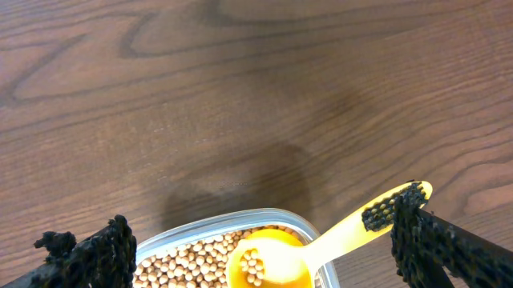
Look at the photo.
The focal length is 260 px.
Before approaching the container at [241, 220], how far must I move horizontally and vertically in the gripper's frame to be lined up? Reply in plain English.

The alignment correction needed for the container at [241, 220] in the gripper's frame is 9 mm to the left and 55 mm down.

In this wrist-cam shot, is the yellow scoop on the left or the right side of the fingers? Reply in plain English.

In this image, the yellow scoop sits on the gripper's right.

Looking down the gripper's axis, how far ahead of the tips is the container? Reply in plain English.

The remaining forward travel before the fingers are even with the container is 73 mm.

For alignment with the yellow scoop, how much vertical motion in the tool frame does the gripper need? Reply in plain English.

Looking through the wrist camera, the vertical separation between the gripper's forward line and the yellow scoop is 77 mm down.

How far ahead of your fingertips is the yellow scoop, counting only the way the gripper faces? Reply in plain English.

The yellow scoop lies ahead of the gripper tips, along the gripper axis, by 57 mm.

